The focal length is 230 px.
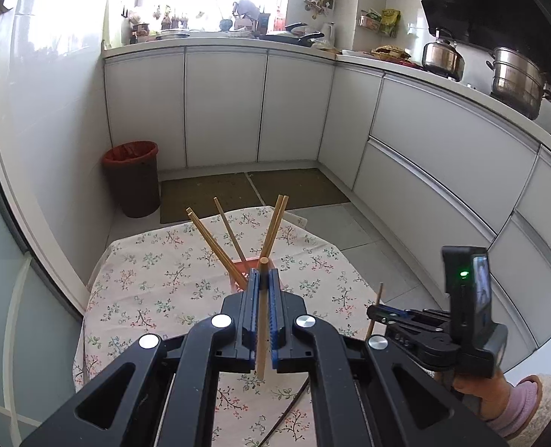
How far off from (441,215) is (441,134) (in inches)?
11.59

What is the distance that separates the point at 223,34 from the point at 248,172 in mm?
1002

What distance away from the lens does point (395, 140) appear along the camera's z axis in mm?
844

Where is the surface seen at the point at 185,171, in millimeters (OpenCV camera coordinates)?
(-496, -292, 1203)

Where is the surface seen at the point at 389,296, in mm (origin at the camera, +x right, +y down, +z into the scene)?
(441, 282, 792)

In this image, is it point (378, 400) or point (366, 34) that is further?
point (366, 34)

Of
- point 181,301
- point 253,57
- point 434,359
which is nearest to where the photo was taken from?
point 434,359

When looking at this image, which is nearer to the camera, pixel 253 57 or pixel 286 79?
pixel 253 57

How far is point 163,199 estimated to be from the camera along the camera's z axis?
3.523 ft

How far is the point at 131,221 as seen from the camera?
36.55 inches

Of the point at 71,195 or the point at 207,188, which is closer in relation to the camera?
the point at 71,195

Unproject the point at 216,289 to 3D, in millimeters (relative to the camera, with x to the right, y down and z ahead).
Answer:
(-118, 134, 448)

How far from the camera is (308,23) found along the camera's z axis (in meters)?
1.24

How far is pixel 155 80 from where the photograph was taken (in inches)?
32.09

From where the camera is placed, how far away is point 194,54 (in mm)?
806

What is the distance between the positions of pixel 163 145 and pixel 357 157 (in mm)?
994

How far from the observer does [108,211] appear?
2.835ft

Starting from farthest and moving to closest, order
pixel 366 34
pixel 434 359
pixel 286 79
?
1. pixel 366 34
2. pixel 286 79
3. pixel 434 359

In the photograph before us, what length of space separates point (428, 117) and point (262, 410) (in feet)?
3.20

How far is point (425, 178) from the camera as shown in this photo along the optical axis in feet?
2.43

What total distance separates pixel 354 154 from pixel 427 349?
1.12 metres

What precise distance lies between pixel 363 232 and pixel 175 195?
961 millimetres

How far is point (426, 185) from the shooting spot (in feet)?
2.44
